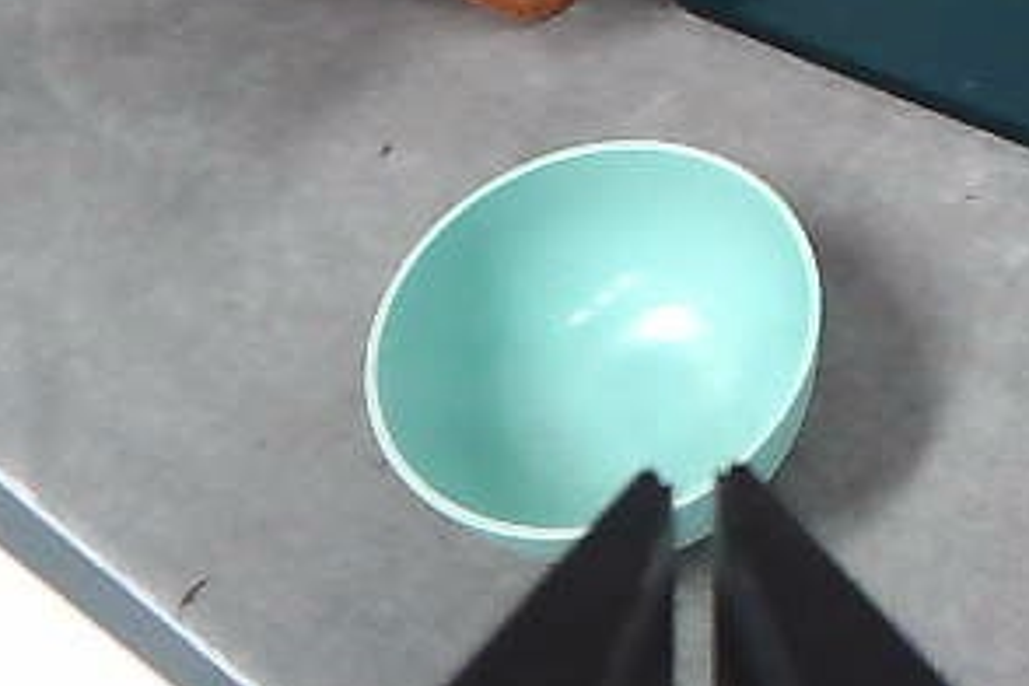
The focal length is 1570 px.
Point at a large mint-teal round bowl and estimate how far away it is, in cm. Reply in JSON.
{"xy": [607, 320], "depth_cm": 45.5}
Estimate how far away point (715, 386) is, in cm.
43.5
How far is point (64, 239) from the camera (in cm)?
53.7
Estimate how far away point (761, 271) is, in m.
0.423
